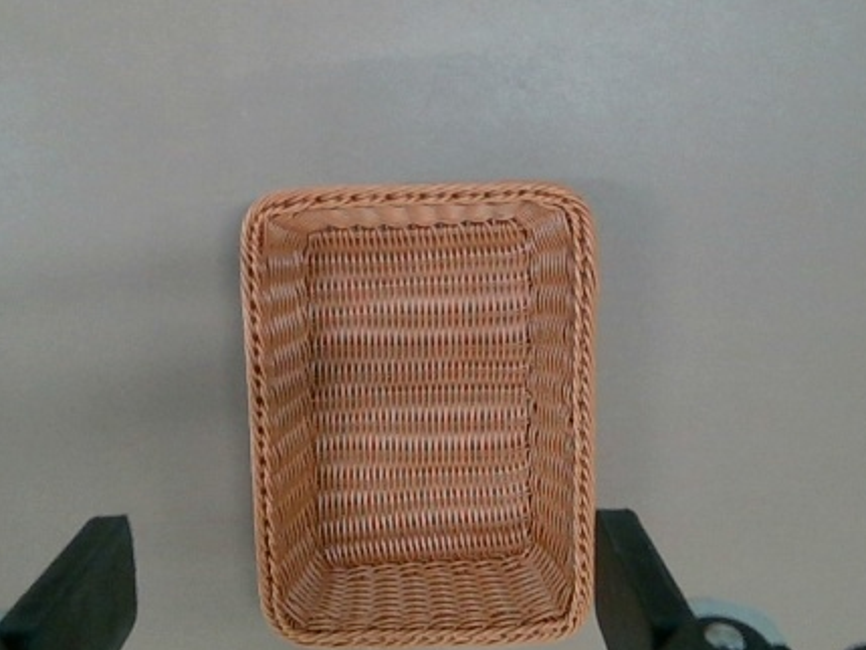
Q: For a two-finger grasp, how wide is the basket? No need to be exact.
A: 10 in
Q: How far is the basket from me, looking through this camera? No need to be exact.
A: 24 in
